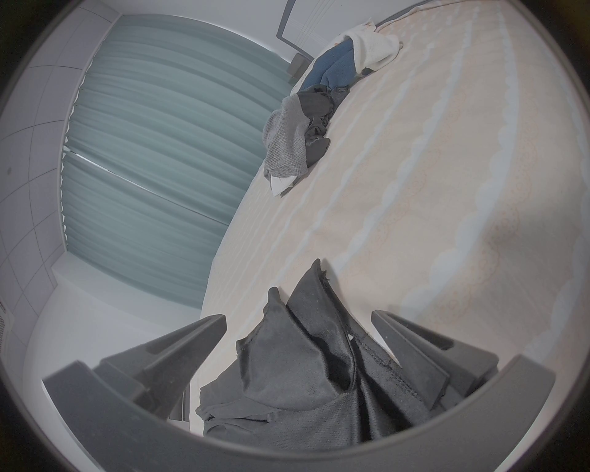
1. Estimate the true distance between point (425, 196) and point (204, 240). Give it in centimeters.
194.8
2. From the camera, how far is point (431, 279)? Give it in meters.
0.080
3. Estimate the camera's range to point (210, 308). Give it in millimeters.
674
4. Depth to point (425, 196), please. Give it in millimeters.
101
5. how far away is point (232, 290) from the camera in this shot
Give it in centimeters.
43.9
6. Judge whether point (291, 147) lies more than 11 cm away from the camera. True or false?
True.
